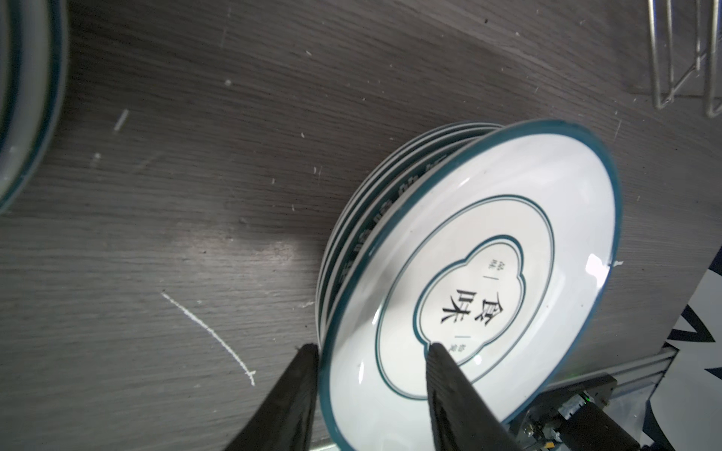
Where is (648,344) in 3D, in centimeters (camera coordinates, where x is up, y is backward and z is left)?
(-19.3, -40.1, -44.2)

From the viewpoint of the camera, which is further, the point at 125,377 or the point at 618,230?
the point at 618,230

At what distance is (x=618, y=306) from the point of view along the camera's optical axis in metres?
0.320

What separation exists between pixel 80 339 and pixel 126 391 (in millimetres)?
37

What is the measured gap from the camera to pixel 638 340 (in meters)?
0.381

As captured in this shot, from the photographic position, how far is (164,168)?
109 mm

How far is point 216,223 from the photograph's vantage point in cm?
12.3

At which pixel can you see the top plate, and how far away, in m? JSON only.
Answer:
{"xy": [488, 273], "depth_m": 0.135}

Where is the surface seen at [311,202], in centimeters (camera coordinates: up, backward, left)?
(0.7, -13.7, 3.2)

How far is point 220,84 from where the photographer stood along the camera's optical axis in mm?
107

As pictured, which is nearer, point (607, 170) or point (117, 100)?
point (117, 100)

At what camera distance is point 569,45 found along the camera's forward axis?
16.6 centimetres

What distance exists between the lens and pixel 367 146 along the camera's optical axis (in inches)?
5.45

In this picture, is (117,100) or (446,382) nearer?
(446,382)

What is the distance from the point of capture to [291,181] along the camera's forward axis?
0.130 meters

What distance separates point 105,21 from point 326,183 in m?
0.097

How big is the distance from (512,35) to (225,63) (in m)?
0.157

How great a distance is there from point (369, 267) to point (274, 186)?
66 millimetres
